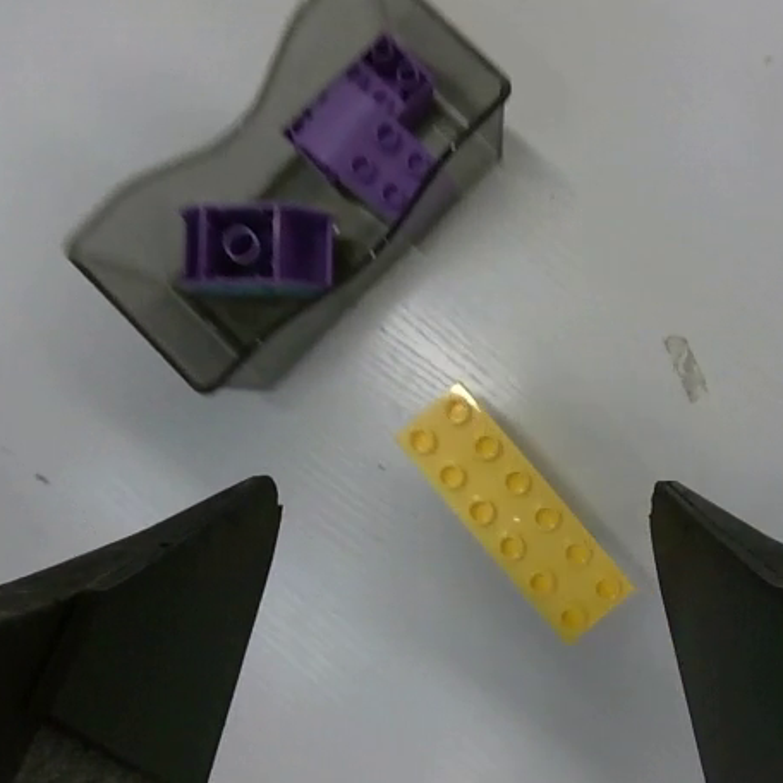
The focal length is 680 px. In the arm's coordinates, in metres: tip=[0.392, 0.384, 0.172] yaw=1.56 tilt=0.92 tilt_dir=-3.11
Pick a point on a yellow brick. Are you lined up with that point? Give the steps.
Yellow brick: pixel (466, 455)
Where the gripper would land if lowered vertically: (485, 475)
Offset right in the picture ≈ -0.007 m
Offset up in the picture ≈ 0.007 m
Picture right, in the arm's axes = (cos(yaw), sin(yaw)) = (cos(1.56), sin(1.56)) = (0.011, 1.000)
Picture up, in the arm's axes = (-sin(yaw), cos(yaw)) = (-1.000, 0.011)
Move = offset right × picture right + offset up × picture up = -0.007 × (0.011, 1.000) + 0.007 × (-1.000, 0.011) = (-0.007, -0.007) m
Goal = tip + move = (0.392, 0.384) + (-0.007, -0.007) = (0.385, 0.377) m
Distance to move = √((-0.007)² + (-0.007)²) = 0.010 m
Lined up (within 0.02 m)? 0.010 < 0.02, so yes
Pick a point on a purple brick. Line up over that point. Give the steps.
Purple brick: pixel (244, 248)
Where the gripper would land if lowered vertically: (485, 475)
Offset right in the picture ≈ -0.099 m
Offset up in the picture ≈ 0.088 m
Picture right, in the arm's axes = (cos(yaw), sin(yaw)) = (cos(1.56), sin(1.56)) = (0.011, 1.000)
Picture up, in the arm's axes = (-sin(yaw), cos(yaw)) = (-1.000, 0.011)
Move = offset right × picture right + offset up × picture up = -0.099 × (0.011, 1.000) + 0.088 × (-1.000, 0.011) = (-0.089, -0.098) m
Goal = tip + move = (0.392, 0.384) + (-0.089, -0.098) = (0.303, 0.286) m
Distance to move = √((-0.089)² + (-0.098)²) = 0.132 m
Already lined up (within 0.02 m)? 0.132 ≥ 0.02, so no
